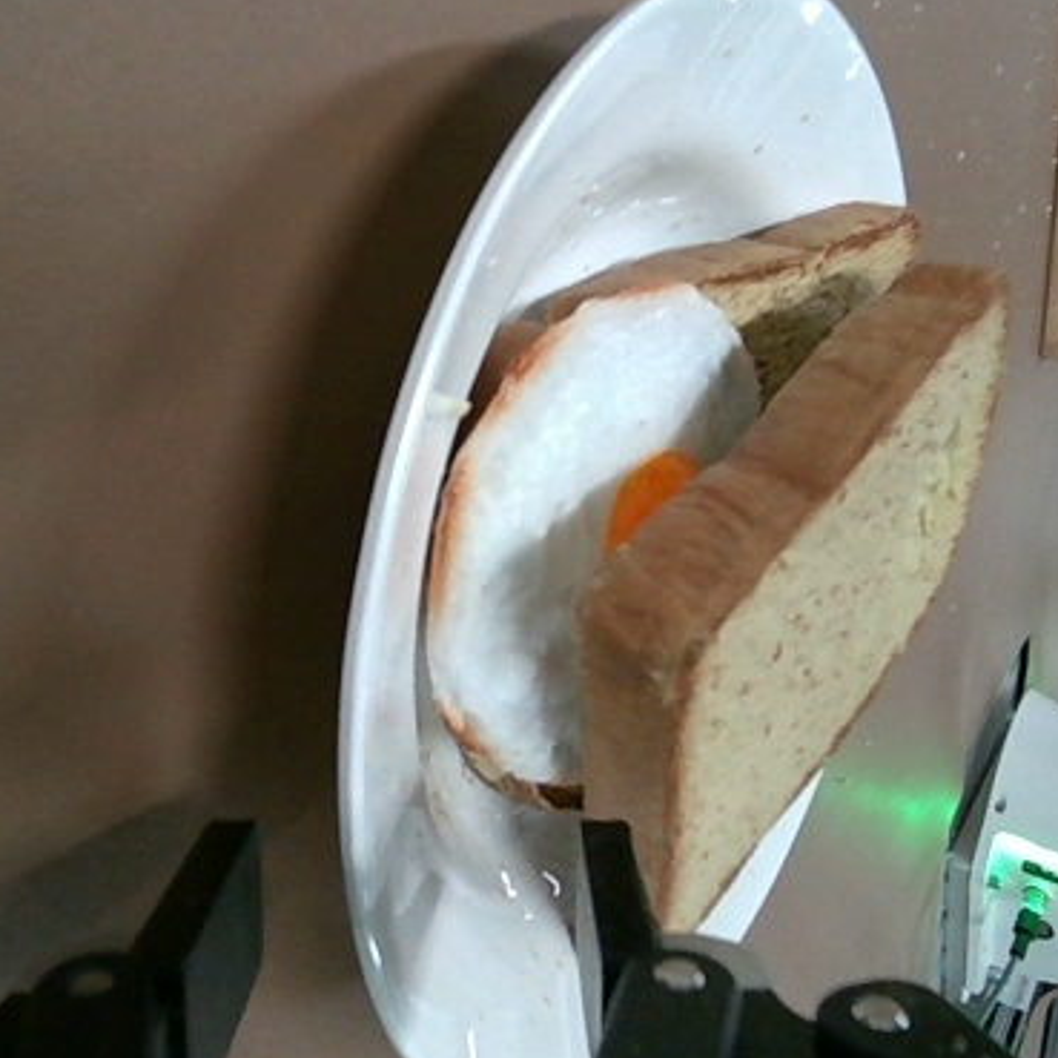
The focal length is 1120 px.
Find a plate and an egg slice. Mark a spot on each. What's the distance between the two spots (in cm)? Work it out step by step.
Plate: at (718, 116), depth: about 21.1 cm
Egg slice: at (640, 377), depth: about 18.8 cm
Difference in the image plane: about 5.4 cm
Depth difference = 21.1 - 18.8 = 2.3 cm
Distance = sqrt(difference in the image plane^2 + depth difference^2) = sqrt(5.4^2 + 2.3^2) = 5.9 cm
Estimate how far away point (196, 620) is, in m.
0.157
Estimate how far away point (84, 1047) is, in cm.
10.3
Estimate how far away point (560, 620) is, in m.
0.180
